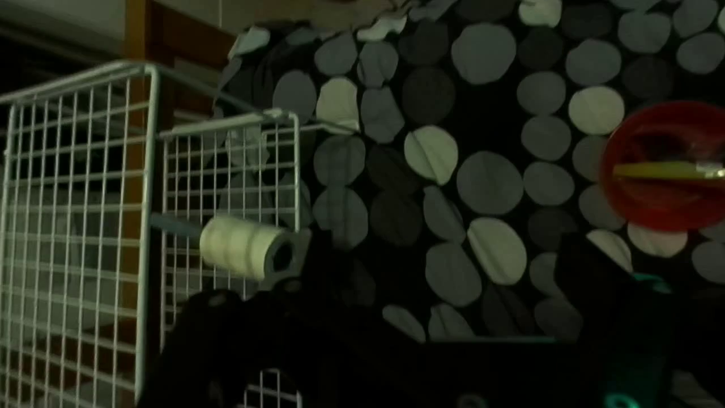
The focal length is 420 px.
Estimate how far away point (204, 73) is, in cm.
83.2
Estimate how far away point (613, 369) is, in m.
0.077
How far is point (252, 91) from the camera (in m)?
0.765
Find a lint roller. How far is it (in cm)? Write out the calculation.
Position in the image: (257, 250)
Edge pixels: (222, 267), (232, 216)
Size in the image = sqrt((232 - 222)^2 + (267 - 216)^2) = 52 px
Actual size ≈ 5.9 cm
Depth = focal length * actual size / size in the image = 420 * 5.9 / 52 = 47.7 cm
